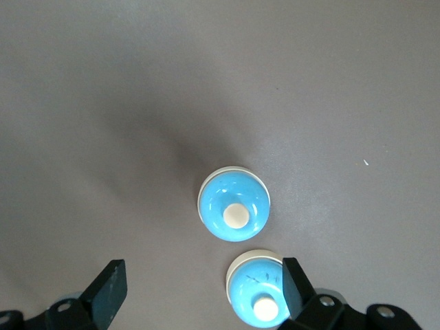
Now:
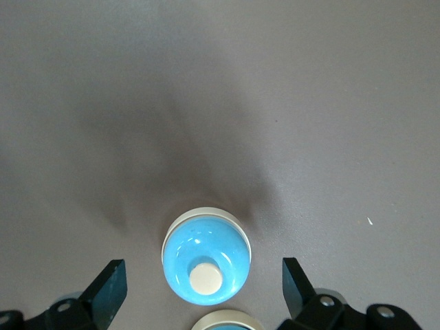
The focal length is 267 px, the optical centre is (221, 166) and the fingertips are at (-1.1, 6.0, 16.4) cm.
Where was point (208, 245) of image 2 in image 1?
[234, 191]
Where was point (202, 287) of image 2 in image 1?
[234, 222]
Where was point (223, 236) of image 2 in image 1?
[245, 183]
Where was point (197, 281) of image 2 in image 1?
[230, 218]
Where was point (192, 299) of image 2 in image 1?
[227, 236]
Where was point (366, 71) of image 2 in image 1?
[348, 37]
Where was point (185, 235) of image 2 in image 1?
[215, 188]
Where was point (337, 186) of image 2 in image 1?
[334, 136]
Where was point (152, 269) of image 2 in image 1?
[192, 223]
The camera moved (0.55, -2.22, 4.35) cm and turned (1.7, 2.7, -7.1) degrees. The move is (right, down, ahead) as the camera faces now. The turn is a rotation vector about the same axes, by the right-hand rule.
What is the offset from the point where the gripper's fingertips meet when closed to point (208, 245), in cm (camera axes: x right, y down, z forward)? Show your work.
Same point in image 1: (234, 191)
Lens distortion: small
Without the rotation = (234, 191) rotated by (-1.7, -2.7, 7.1) degrees = (218, 200)
Shift in y = 200 - 245 = -45 px
Pixels from centre = 200 - 166 = 34 px
Depth = (focal length × move down - pixels from centre × move ahead) / shift = (267 × (-2.22) - 34 × 4.35) / (-45) = (-592.74 - 147.9) / (-45) = -740.64 / (-45) = 16.5 cm
Right of the camera = (x - centre x) × depth / focal length = (208 - 221) × 16.5 / 267 = -0.8 cm
Down from the camera = (y - centre y) × depth / focal length = (245 - 166) × 16.5 / 267 = 4.9 cm
Offset = (right, down, depth) - fingertips = (-0.8, 4.9, 16.5) - (-1.1, 6.0, 16.4) = (0.3, -1.1, 0.1) cm
If I closed now, would that point be between the fingertips? maybe
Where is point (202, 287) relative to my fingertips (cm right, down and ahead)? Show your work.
Same point in image 1: (234, 222)
Lens distortion: small
Without the rotation = (234, 222) rotated by (-1.7, -2.7, 7.1) degrees = (214, 231)
Shift in y = 231 - 287 = -56 px
Pixels from centre = 231 - 166 = 65 px
Depth = (focal length × move down - pixels from centre × move ahead) / shift = (267 × (-2.22) - 65 × 4.35) / (-56) = (-592.74 - 282.75) / (-56) = -875.49 / (-56) = 15.6 cm
Right of the camera = (x - centre x) × depth / focal length = (202 - 221) × 15.6 / 267 = -1.1 cm
Down from the camera = (y - centre y) × depth / focal length = (287 - 166) × 15.6 / 267 = 7.1 cm
Offset = (right, down, depth) - fingertips = (-1.1, 7.1, 15.6) - (-1.1, 6.0, 16.4) = (0.0, 1.1, -0.8) cm
If I closed now, would that point be between the fingertips? maybe
